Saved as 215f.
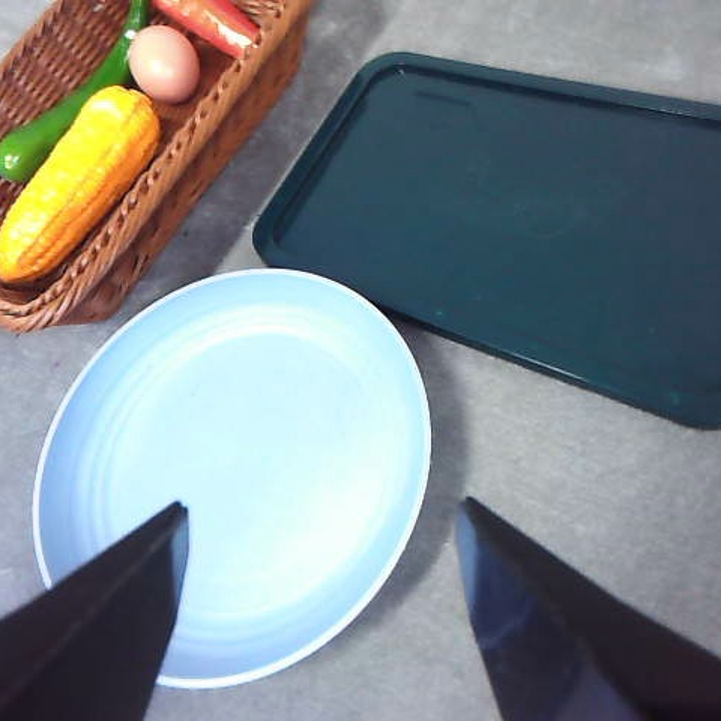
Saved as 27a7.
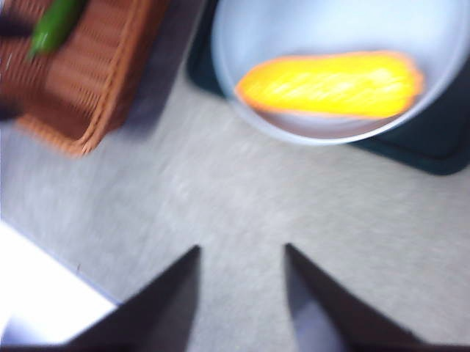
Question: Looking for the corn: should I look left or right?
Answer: Right

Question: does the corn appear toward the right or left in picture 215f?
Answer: Left

